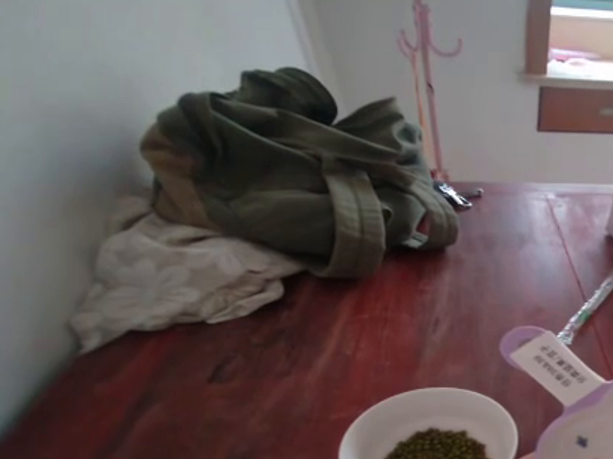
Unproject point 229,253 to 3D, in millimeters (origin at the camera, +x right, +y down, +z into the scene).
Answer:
(-74, 36, 595)

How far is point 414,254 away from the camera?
64.3cm

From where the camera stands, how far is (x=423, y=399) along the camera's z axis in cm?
33.7

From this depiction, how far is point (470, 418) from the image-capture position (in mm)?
333

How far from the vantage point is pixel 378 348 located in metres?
0.479

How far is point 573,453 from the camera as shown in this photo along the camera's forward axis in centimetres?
21.9

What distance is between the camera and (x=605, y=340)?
0.410 meters

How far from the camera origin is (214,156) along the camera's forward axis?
66.1 centimetres

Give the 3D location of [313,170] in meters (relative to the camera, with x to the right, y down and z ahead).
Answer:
(0.011, -0.089, 0.669)

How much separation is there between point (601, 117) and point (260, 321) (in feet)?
5.465

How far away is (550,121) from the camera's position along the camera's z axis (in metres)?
1.721

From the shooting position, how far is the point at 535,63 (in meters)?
1.642

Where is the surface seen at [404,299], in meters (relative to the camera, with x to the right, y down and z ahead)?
(0.090, 0.094, 0.551)
